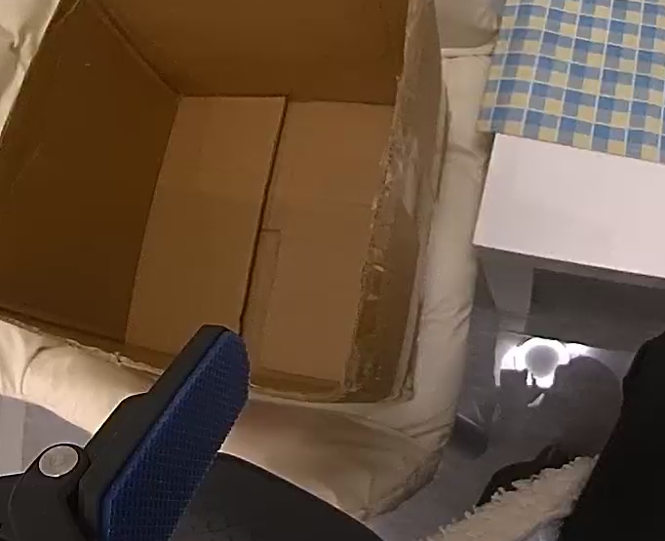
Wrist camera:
From the lens, point (272, 277) is about 54.9 cm away.
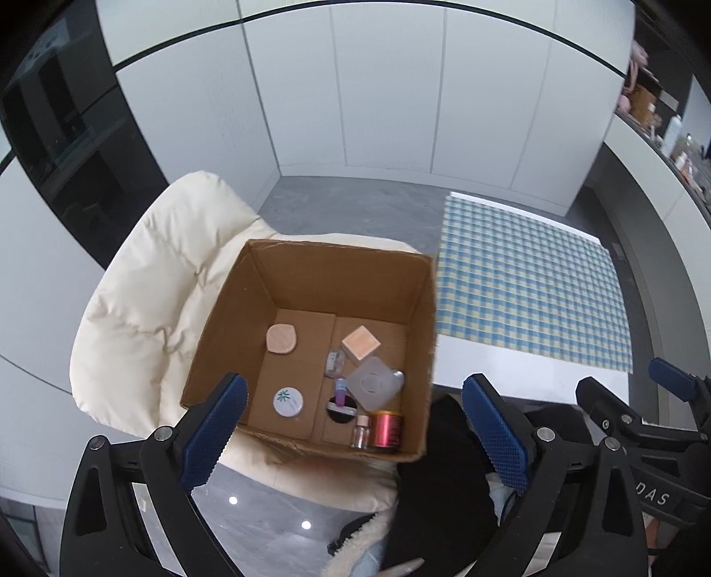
From the lens, point (580, 275) is about 53.9 cm away.
